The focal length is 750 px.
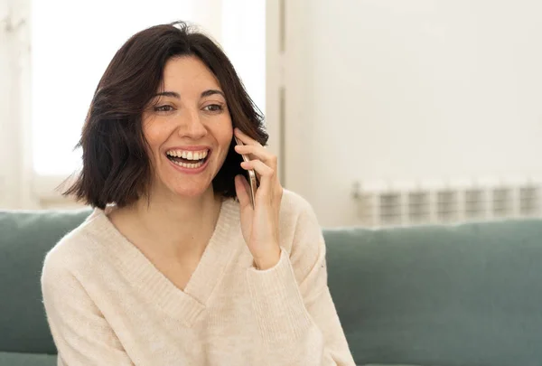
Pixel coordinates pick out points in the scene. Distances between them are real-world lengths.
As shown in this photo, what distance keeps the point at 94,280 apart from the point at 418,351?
0.83 m

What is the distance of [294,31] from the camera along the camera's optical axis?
9.44 ft

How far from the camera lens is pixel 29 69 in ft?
9.11

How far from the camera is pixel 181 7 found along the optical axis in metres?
2.94

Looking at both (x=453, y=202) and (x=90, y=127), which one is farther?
(x=453, y=202)

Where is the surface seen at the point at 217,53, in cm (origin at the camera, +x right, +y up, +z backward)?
(-11, 27, -155)

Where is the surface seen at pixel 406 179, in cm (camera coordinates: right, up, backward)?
(55, 1, -307)

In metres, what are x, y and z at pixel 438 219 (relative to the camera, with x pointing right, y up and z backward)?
(0.68, -0.15, -3.06)

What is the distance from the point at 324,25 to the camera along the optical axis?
2.98 metres

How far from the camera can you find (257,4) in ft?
9.32

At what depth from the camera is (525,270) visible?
186 centimetres

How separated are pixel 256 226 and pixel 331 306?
0.83 ft

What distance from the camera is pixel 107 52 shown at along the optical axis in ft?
9.44

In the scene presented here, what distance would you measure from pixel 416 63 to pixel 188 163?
1.76 m

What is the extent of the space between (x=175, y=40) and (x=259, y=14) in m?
1.37

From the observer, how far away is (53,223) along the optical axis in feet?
6.25

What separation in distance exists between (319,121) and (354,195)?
0.33 metres

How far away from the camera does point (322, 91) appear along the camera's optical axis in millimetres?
2998

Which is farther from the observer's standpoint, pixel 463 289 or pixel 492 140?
pixel 492 140

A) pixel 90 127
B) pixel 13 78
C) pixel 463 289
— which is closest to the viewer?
pixel 90 127

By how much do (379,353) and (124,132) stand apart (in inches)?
34.1

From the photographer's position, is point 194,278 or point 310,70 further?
point 310,70

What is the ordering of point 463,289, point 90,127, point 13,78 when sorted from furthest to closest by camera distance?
1. point 13,78
2. point 463,289
3. point 90,127
